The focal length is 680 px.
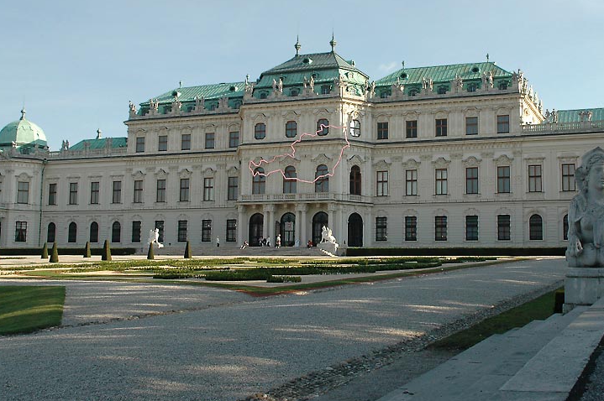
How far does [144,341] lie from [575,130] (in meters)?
52.4

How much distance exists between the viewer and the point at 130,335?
1047 cm

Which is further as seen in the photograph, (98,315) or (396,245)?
(396,245)

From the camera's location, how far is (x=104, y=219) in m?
71.4

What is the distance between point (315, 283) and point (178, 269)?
10.3 metres

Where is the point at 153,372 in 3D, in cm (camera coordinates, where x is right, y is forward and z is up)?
(-169, 789, -195)

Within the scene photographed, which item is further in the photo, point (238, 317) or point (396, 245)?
point (396, 245)

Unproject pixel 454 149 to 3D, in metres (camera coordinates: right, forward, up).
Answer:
(13.35, 58.57, 4.46)

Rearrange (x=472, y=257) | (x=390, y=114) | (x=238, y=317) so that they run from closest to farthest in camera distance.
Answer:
(x=238, y=317) → (x=472, y=257) → (x=390, y=114)

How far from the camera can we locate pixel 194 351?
915 cm

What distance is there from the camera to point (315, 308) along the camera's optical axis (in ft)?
44.6

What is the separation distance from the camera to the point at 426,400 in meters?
6.34

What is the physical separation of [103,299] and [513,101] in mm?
46739

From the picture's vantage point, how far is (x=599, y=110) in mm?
62660

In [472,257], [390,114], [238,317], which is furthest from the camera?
[390,114]

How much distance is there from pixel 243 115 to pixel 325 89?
8441 millimetres

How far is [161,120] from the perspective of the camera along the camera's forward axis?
69179mm

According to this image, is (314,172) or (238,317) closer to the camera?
(238,317)

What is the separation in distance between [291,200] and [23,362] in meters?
50.7

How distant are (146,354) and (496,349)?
4538 millimetres

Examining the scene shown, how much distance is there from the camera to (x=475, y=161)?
57928 mm

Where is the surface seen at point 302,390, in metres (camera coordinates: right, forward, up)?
(0.01, 7.52, -2.09)

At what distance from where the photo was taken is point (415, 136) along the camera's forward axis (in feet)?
197
